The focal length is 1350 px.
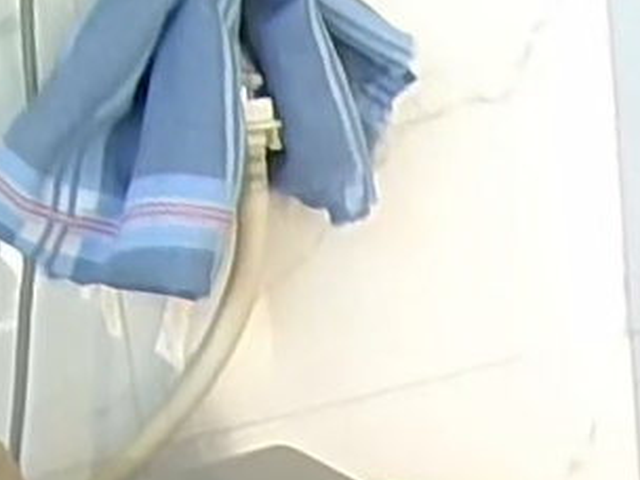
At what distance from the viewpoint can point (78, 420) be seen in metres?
0.756

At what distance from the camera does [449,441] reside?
898mm

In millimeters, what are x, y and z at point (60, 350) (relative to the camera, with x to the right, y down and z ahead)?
(-142, 60, 737)

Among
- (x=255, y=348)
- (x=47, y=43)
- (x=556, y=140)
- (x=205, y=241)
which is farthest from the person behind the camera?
(x=556, y=140)

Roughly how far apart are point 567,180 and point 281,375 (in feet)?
0.800

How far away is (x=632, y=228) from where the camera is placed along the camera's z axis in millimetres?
929

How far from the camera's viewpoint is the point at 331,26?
2.359 feet

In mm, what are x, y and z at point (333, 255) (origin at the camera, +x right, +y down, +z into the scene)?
(8, 10, 838)

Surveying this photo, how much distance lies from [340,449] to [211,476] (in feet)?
0.445

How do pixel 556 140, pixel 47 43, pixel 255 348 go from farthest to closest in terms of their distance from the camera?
1. pixel 556 140
2. pixel 255 348
3. pixel 47 43

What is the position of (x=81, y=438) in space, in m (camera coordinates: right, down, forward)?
(-0.134, 0.112, 0.758)

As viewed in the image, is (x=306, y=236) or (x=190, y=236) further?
(x=306, y=236)

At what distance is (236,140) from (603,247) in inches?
13.84

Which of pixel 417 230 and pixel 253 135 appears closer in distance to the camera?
pixel 253 135

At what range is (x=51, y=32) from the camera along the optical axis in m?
0.727

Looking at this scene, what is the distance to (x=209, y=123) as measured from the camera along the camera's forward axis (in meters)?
0.662

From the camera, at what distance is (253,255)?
2.350ft

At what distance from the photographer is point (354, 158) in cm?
73.4

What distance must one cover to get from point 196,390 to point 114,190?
12.2 cm

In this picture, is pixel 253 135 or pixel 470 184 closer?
pixel 253 135

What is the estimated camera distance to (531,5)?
883 mm

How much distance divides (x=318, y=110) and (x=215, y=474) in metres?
0.206

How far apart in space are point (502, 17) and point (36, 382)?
1.245ft
